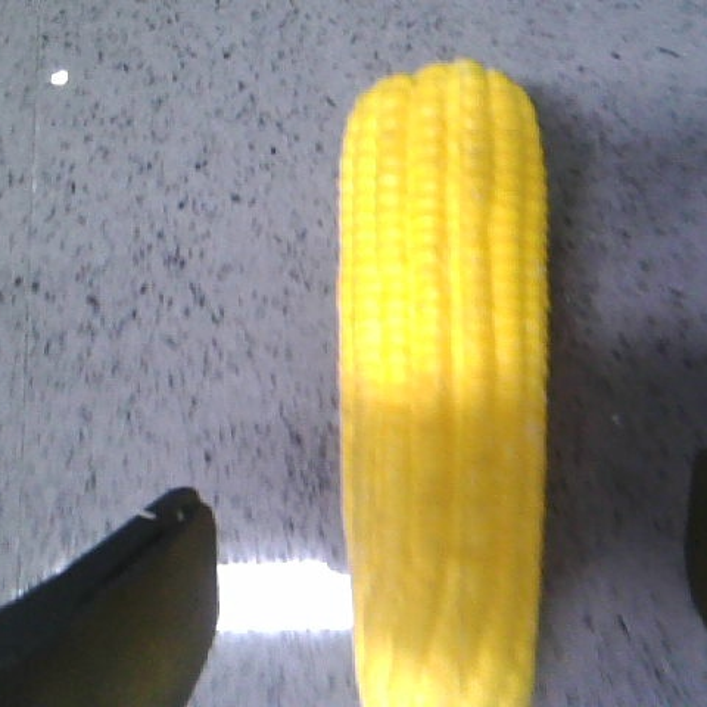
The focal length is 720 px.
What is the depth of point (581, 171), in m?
0.206
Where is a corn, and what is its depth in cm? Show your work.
Position in the image: (442, 177)
Edge pixels: (340, 383), (545, 383)
Apparent size = 545 - 340 = 205 px
Actual size ≈ 4.7 cm
Distance from the camera = focal length · actual size / apparent size = 720 · 4.7 / 205 = 16.5 cm
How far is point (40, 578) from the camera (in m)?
0.200
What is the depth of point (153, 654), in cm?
9.4
